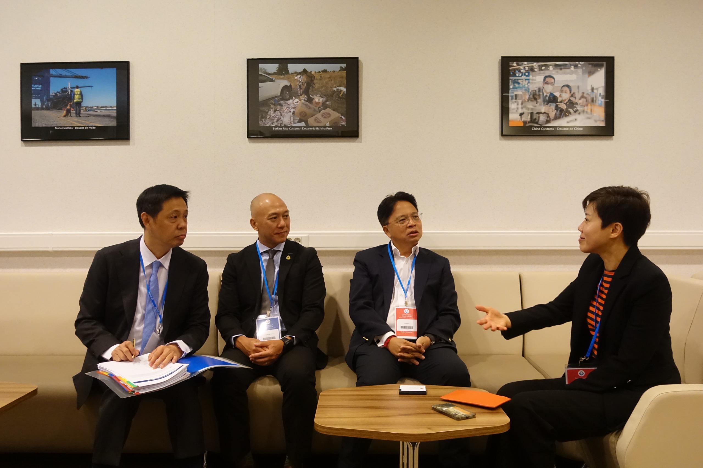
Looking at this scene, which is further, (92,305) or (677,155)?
(677,155)

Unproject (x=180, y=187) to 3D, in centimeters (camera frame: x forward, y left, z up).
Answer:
(362, 120, 33)

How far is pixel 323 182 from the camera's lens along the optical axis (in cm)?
357

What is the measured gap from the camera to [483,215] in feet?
11.7

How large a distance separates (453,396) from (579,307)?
771 mm

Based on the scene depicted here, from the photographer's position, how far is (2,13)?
358 cm

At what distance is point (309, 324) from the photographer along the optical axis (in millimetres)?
2875

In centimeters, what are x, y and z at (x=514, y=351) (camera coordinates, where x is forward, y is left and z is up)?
(322, -102, -73)

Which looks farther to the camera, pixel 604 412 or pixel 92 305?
pixel 92 305

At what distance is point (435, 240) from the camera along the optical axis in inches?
138

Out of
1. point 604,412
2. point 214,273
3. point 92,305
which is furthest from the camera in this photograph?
point 214,273

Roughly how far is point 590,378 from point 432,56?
7.68ft

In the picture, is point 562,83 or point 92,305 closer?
point 92,305

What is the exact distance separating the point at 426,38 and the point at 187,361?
2573mm

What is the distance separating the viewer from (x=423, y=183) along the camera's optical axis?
356cm

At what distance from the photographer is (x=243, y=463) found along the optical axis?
8.46ft

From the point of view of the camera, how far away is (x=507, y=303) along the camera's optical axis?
10.7 feet

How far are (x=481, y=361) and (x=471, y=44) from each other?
2107 mm

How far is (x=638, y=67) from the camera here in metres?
3.53

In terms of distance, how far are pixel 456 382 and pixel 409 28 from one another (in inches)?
92.7

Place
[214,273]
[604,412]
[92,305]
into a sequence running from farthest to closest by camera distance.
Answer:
[214,273] → [92,305] → [604,412]

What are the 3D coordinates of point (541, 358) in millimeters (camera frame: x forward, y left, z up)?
(3105, -1143, -749)

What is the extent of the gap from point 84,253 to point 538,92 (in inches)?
131
